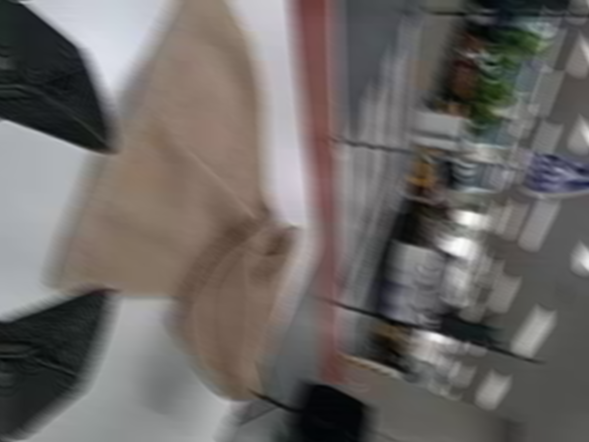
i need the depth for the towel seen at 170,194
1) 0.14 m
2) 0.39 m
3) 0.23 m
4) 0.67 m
2) 0.39 m

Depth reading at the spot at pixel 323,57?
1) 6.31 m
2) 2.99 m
2) 2.99 m

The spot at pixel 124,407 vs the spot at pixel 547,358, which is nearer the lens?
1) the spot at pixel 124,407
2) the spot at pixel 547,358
1) the spot at pixel 124,407

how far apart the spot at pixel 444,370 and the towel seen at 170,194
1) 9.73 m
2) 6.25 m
1) 9.73 m

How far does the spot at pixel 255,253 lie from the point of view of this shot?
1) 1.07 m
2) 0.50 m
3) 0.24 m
2) 0.50 m

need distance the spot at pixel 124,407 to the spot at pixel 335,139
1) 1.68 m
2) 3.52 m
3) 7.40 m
2) 3.52 m

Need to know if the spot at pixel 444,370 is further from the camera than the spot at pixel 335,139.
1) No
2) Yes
2) Yes

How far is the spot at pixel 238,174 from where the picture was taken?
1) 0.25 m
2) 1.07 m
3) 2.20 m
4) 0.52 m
4) 0.52 m

